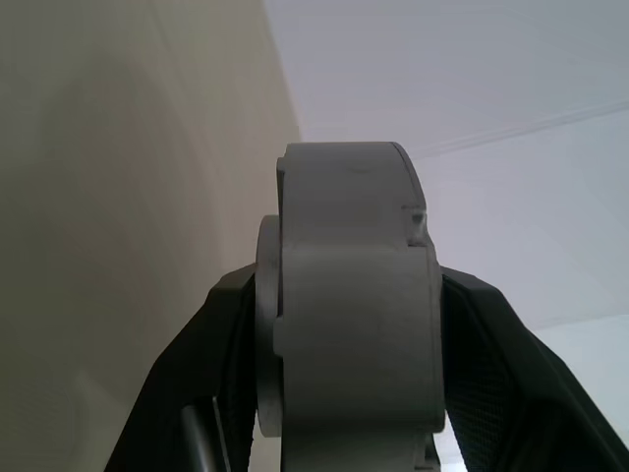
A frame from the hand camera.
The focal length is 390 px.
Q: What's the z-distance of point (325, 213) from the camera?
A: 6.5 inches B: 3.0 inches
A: B: 3.0 inches
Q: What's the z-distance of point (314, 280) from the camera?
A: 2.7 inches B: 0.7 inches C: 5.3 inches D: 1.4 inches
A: A: 2.7 inches
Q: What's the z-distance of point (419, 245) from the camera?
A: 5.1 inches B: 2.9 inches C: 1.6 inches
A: B: 2.9 inches
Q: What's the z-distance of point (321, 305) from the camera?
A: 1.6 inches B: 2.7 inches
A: B: 2.7 inches
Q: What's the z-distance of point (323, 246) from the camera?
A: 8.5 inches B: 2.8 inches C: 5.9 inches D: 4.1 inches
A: B: 2.8 inches
